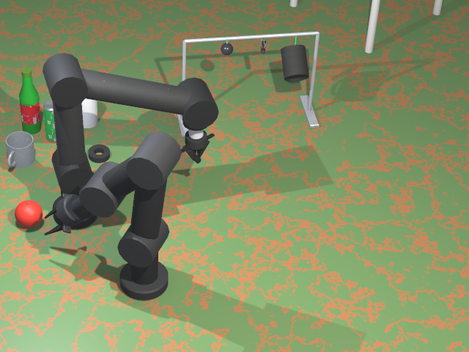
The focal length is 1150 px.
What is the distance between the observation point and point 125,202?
3.47 meters

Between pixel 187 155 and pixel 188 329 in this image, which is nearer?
pixel 188 329

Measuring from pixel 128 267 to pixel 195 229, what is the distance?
0.27 metres

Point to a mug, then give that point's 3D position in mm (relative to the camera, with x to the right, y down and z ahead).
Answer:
(294,63), at (191, -355, 3620)

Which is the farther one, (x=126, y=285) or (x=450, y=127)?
(x=450, y=127)

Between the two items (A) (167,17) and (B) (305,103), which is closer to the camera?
(B) (305,103)

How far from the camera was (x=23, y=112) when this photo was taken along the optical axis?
3.63 meters

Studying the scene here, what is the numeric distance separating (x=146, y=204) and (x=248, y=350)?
483 millimetres

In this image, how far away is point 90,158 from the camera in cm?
359.8

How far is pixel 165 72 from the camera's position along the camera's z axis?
3.96 m

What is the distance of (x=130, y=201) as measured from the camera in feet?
11.39

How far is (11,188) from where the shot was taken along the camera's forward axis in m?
3.49

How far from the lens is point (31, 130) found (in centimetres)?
367.5

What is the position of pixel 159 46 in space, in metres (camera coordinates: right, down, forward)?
(-0.266, -0.459, 4.073)

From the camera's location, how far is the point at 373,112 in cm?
384.7

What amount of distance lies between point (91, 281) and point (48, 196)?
0.38 metres

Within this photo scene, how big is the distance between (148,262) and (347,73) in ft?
4.15

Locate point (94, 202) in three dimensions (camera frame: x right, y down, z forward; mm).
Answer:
(-367, 68, 3020)
